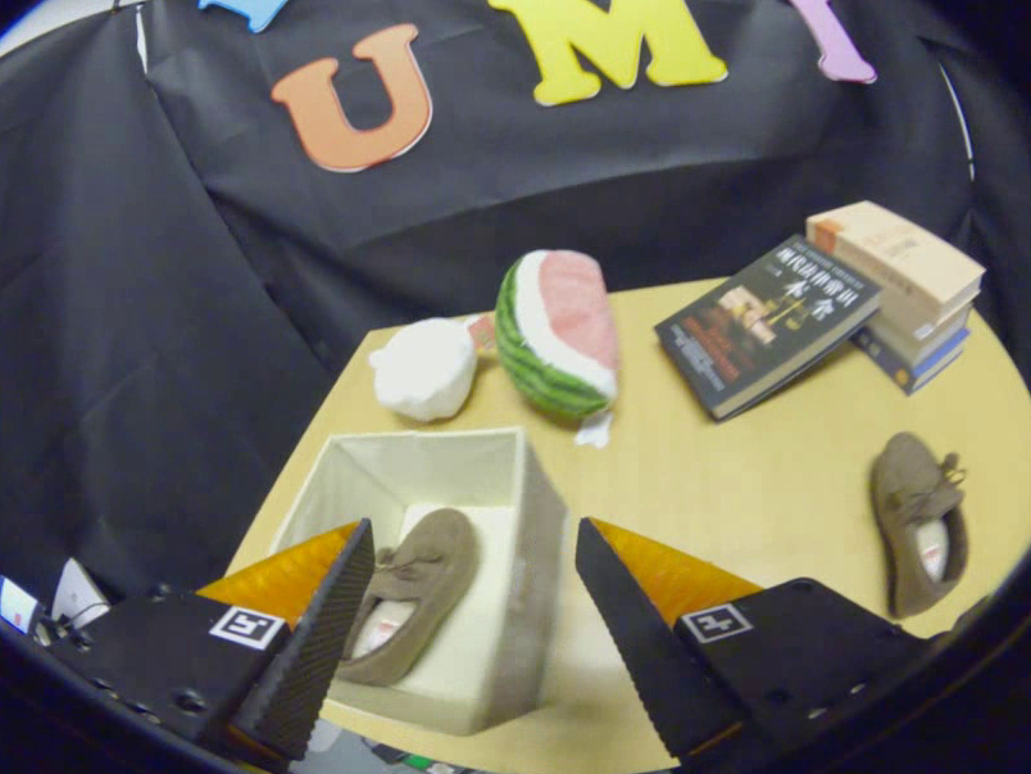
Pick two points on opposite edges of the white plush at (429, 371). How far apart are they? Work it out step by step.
Actual span ≈ 13.9 cm
Edge pixels: (373, 382), (478, 362)
Apparent span = √((478 − 373)² + (382 − 362)²) = 107 px
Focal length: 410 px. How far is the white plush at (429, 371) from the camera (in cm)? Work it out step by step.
Depth = focal length × actual span / apparent span = 410 × 13.9 / 107 = 53.3 cm
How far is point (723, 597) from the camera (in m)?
0.075
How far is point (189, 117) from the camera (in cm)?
64.2
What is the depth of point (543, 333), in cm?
44.3
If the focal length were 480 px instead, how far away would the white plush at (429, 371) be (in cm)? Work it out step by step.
Depth = focal length × actual span / apparent span = 480 × 13.9 / 107 = 62.4 cm
